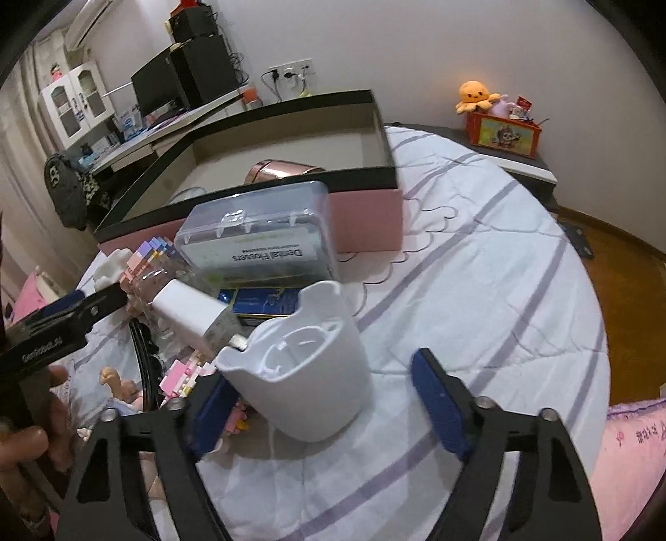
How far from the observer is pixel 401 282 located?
14.4 centimetres

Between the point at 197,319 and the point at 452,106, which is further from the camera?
the point at 452,106

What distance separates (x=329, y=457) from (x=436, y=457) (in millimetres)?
48

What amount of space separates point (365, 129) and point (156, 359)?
334mm

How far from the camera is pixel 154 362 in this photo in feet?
0.434

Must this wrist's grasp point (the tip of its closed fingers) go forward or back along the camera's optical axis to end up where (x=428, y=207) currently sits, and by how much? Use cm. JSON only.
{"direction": "forward", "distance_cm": 4.9}

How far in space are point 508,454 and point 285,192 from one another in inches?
6.59

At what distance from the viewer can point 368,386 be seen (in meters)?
0.107

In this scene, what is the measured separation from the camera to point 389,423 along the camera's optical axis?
101 millimetres

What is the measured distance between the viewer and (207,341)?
0.113 meters

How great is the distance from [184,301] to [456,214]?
18.8cm

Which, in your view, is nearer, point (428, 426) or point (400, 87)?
point (428, 426)

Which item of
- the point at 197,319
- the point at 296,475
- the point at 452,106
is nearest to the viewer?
the point at 296,475

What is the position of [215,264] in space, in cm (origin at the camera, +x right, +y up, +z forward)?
(-6.5, 1.2, 13.7)

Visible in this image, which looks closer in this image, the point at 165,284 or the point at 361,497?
the point at 361,497

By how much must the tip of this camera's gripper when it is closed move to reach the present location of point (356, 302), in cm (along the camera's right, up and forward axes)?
(1.5, 2.7, 1.4)

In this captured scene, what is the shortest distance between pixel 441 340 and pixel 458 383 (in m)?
0.043

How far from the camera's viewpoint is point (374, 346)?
12.5 centimetres

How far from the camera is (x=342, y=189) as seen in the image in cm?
13.0

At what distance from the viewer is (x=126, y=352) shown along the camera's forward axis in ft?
0.488

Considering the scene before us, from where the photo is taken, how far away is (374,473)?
0.287ft

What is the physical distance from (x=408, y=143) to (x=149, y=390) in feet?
1.062

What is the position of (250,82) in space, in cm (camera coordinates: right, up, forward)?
(-42.5, 111.2, 103.3)

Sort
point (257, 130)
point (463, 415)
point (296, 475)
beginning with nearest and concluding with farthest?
point (463, 415) → point (296, 475) → point (257, 130)

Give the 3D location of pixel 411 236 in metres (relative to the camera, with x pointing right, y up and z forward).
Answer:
(0.055, 0.032, 0.164)

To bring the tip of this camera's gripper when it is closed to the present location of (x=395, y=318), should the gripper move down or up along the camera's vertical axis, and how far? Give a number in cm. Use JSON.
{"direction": "up", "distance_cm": 1.9}

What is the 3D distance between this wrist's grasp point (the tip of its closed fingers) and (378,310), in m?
0.036
